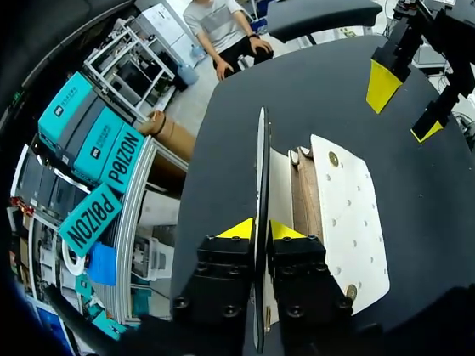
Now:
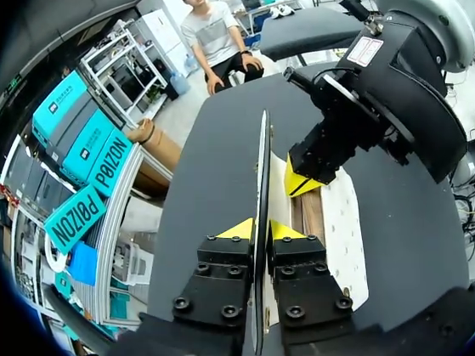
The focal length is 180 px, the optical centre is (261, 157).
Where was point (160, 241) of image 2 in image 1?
[178, 235]
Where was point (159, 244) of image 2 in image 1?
[178, 237]
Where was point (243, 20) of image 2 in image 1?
[246, 6]
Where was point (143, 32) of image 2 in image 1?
[144, 28]
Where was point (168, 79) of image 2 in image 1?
[175, 71]
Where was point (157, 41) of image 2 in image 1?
[160, 34]
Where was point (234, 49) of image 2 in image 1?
[241, 34]
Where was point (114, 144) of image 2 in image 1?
[125, 139]
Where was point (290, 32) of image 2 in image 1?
[296, 13]
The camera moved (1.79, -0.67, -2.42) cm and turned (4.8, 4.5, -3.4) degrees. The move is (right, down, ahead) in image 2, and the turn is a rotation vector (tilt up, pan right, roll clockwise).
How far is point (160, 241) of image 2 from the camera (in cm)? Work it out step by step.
Same point in image 1: (178, 235)
Lens distortion: too large to triangulate
Estimated depth ≈ 37.7 cm
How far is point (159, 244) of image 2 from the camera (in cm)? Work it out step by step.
Same point in image 1: (178, 237)
Lens distortion: too large to triangulate
Estimated depth ≈ 37.3 cm
